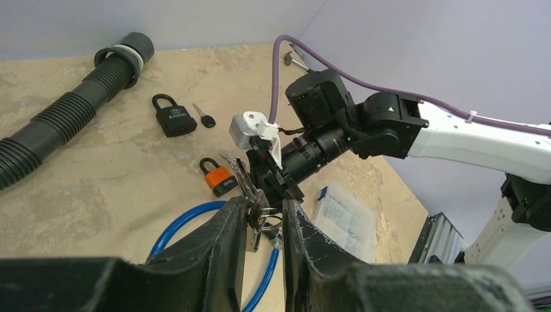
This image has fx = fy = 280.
> Figure out the depth difference between pixel (128,39) and the closer pixel (317,168)
(Unit: cm) Return JSON.
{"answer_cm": 9.8}
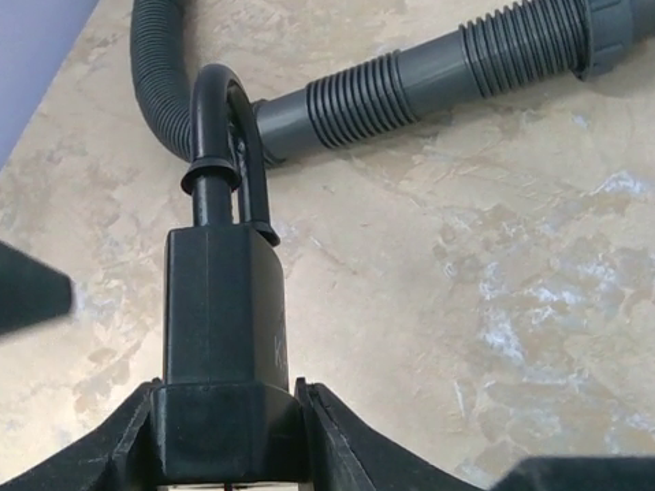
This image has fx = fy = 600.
> Figure out the depth difference between pixel (293,189) and the closer pixel (576,224)
(Unit: cm) Return JSON.
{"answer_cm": 8.7}
